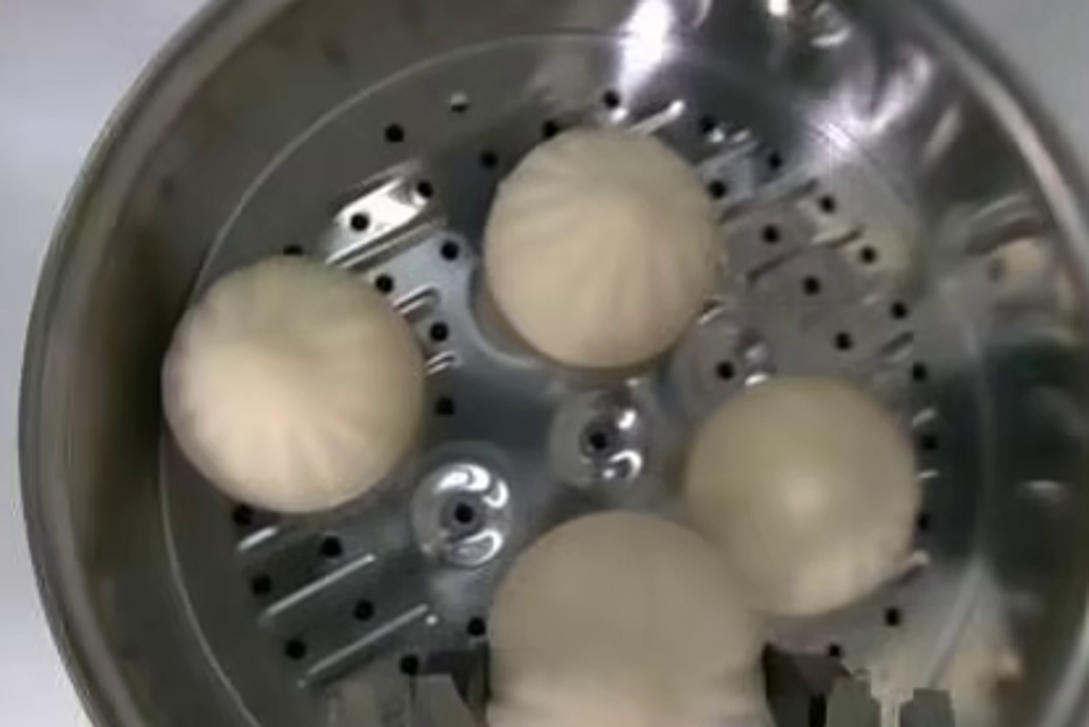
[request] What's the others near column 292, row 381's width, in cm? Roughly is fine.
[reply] 7 centimetres
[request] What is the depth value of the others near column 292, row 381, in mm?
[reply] 237 millimetres
